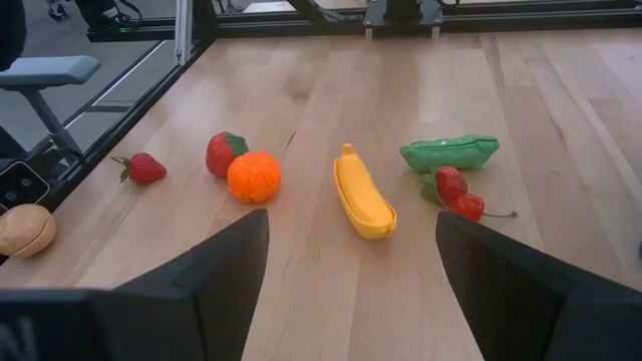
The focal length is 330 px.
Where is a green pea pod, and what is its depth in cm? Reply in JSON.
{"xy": [464, 151], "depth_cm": 30.8}
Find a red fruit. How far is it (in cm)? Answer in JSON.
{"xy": [226, 146], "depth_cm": 33.3}
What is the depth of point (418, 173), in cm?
31.5
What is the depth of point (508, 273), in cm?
7.3
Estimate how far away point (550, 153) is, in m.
0.33
